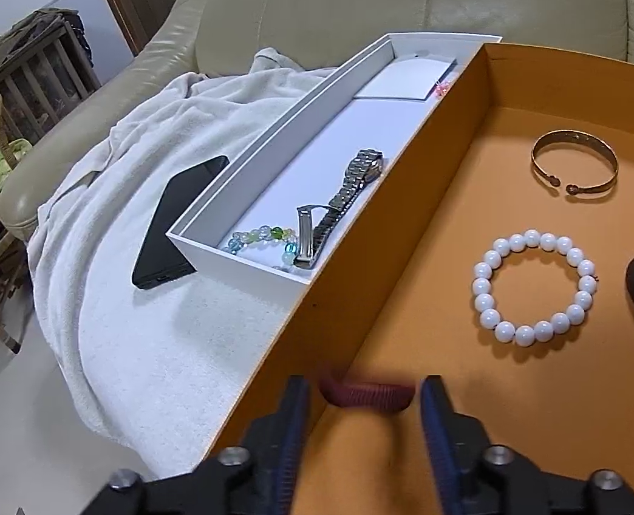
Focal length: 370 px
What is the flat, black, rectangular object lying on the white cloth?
a smartphone
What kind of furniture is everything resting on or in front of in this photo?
a beige sofa
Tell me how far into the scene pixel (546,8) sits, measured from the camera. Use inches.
11.4
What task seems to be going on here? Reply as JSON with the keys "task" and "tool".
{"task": "sorting jewelry and accessories between boxes", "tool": "two-jawed gripper"}
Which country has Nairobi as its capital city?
Kenya
